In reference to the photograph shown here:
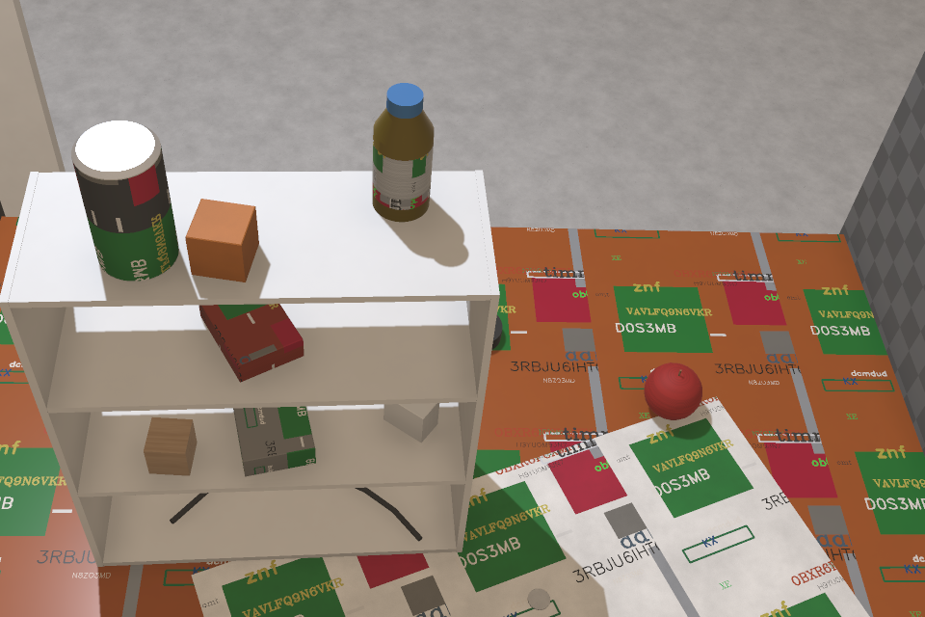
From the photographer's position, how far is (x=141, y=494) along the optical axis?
112.8cm

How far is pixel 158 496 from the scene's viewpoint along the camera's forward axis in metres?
1.29

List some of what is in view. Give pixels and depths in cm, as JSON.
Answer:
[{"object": "coin", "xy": [539, 599], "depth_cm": 124.3}, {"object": "box", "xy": [252, 336], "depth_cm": 104.2}]

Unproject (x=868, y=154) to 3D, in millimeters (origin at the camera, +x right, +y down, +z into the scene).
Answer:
(1072, -406, 2945)

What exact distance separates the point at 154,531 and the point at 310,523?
0.17 m

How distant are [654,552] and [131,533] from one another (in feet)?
1.96

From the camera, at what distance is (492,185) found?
2.76m

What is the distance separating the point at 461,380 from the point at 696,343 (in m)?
0.55

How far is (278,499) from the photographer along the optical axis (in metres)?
1.29

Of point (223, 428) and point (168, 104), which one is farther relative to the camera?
point (168, 104)

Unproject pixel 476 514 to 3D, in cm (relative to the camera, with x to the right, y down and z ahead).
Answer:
(1.6, 24.2, 131.0)

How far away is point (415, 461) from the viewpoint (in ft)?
3.84

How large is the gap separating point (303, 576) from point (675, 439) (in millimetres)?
490

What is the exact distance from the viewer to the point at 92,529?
117.8 centimetres

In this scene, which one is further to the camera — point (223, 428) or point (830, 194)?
point (830, 194)

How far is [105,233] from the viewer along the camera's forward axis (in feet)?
2.86

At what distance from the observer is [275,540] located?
1261 mm
